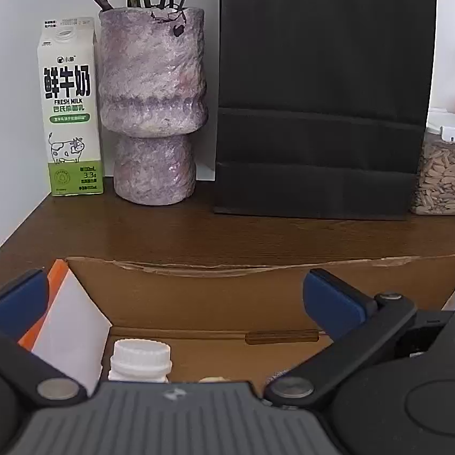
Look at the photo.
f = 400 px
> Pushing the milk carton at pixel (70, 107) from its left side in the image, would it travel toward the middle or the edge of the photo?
the middle
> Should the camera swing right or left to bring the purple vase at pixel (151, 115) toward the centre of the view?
left
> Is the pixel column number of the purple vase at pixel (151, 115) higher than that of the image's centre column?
no
